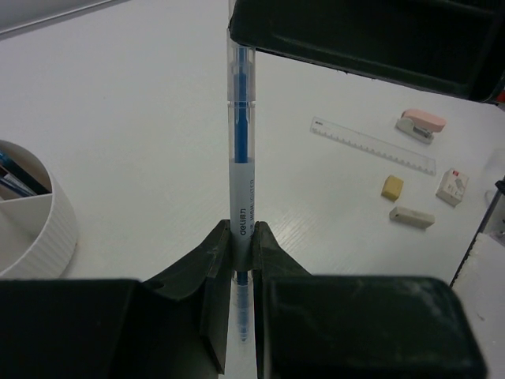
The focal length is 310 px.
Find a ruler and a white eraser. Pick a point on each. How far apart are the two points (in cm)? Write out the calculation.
Ruler: at (337, 133), depth ≈ 48.5 cm
White eraser: at (451, 189), depth ≈ 44.8 cm
Difference in the image plane ≈ 18.1 cm
Depth difference = 48.5 - 44.8 = 3.7 cm
Total distance = sqrt(difference in the image plane^2 + depth difference^2) = sqrt(18.1^2 + 3.7^2) = 18.5 cm
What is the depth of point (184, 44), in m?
0.534
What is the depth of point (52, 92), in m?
0.429
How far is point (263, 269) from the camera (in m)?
0.087
